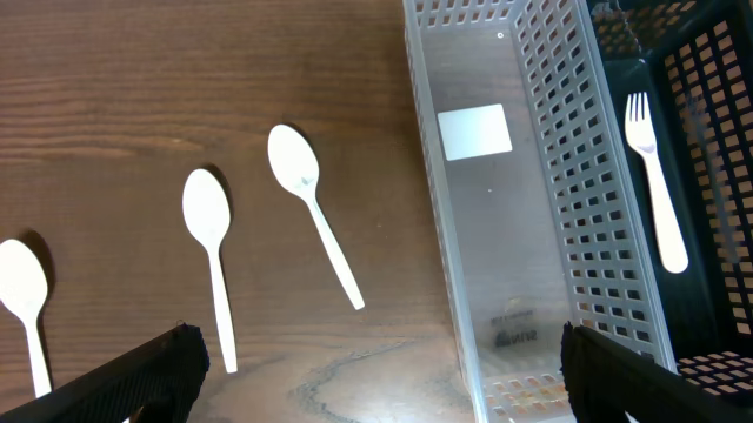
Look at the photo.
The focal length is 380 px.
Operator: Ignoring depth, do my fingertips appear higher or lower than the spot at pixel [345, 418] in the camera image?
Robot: Higher
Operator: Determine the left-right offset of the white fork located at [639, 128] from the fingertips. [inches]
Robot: Right: 9.1 in
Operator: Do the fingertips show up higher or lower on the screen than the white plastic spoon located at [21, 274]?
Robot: Lower
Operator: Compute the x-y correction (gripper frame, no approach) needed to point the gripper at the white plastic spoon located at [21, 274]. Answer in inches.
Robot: Left: 11.5 in, down: 4.3 in
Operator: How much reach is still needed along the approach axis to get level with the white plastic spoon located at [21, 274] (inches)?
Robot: About 7.2 in
